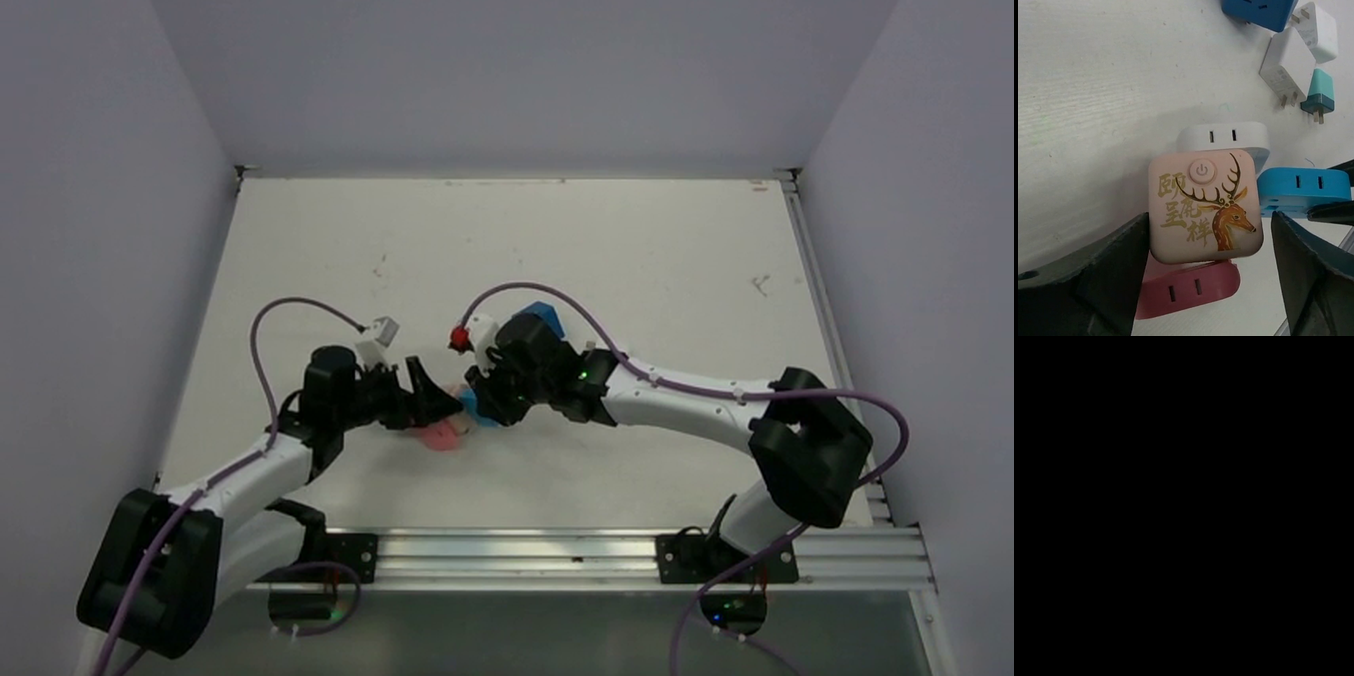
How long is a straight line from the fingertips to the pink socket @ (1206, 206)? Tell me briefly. Straight-line range from the fingertips to the pink socket @ (1206, 206): 16 millimeters.
